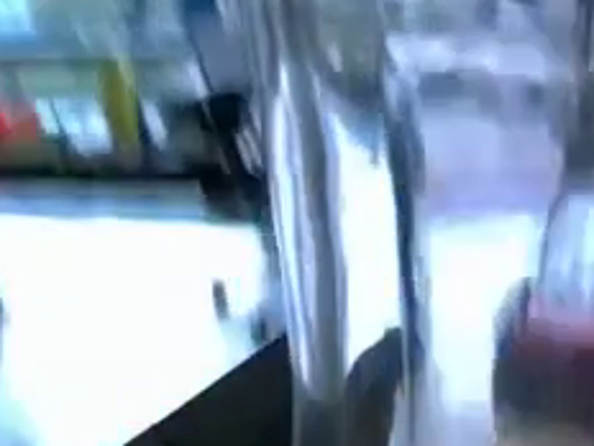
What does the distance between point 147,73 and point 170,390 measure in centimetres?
98.0

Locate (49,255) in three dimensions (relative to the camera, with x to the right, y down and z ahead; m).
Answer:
(-1.044, 0.138, 3.741)

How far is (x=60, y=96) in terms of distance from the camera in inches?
101.91

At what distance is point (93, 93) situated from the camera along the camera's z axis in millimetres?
2576

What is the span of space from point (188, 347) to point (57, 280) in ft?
2.873

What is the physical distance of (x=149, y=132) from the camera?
91.51 inches

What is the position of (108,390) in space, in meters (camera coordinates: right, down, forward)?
(-0.559, 0.509, 2.618)

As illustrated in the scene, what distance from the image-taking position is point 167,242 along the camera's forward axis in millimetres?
3707

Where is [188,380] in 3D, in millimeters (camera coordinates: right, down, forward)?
(-327, 489, 2646)

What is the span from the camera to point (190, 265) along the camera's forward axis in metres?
3.543

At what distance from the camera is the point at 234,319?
3.034 metres

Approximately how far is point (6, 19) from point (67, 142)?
951 millimetres

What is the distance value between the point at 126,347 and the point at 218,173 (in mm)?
971

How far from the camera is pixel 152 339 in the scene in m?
2.932

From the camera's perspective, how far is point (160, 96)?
250.4cm

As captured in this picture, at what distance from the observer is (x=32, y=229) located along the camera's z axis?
150.88 inches
